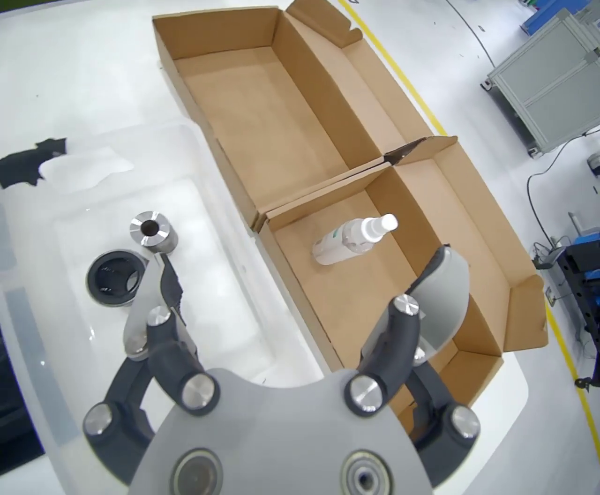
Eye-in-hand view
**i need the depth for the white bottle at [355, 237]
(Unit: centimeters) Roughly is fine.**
23

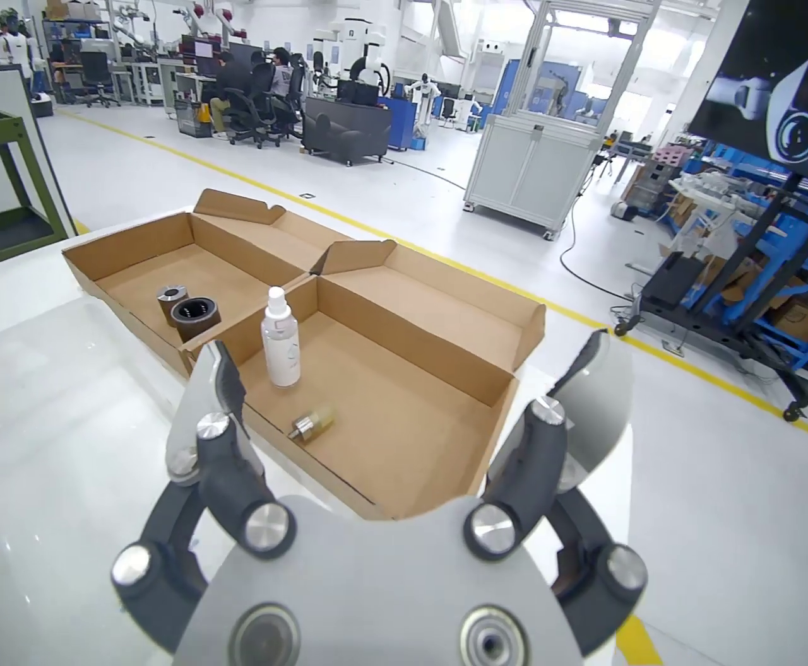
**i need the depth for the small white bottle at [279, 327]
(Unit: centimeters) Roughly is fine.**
32

